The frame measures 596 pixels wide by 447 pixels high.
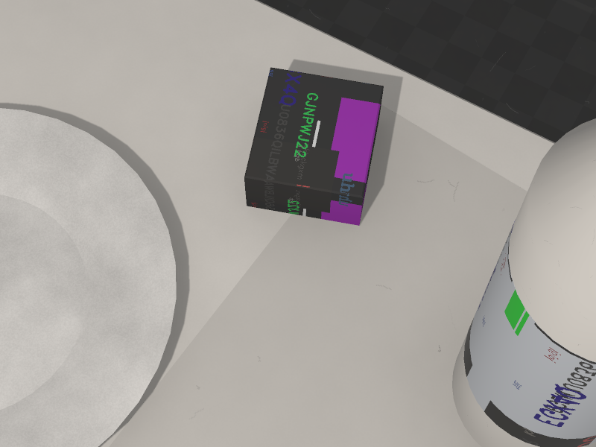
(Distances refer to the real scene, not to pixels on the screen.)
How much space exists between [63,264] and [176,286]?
0.181 ft

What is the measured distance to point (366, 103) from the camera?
545 mm

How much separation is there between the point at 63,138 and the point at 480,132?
8.35 inches

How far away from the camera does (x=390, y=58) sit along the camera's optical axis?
1.398 metres

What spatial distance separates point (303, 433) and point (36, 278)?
148 mm

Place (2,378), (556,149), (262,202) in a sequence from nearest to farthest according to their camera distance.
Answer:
(556,149)
(2,378)
(262,202)

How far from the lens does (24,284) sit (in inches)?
21.04

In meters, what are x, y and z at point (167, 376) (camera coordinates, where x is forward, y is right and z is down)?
(0.520, -0.061, 0.071)

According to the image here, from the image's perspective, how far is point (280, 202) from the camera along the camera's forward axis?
545mm

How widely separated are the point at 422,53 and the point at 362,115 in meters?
0.883

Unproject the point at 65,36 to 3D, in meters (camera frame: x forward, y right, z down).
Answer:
(0.600, -0.125, -0.100)

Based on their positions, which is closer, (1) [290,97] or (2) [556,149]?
(2) [556,149]

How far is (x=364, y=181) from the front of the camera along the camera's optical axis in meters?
0.527

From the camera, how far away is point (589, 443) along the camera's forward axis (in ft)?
1.522

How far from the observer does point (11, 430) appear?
49.9 cm

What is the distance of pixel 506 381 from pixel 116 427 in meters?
0.176

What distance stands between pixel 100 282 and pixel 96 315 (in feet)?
0.054

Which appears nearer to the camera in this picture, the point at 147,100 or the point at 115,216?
the point at 115,216

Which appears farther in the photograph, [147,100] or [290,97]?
[147,100]

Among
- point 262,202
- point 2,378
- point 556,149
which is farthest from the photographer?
point 262,202

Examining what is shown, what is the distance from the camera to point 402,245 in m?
0.548

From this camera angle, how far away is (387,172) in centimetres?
56.5

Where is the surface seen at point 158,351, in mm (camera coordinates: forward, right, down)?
(510, -64, 58)
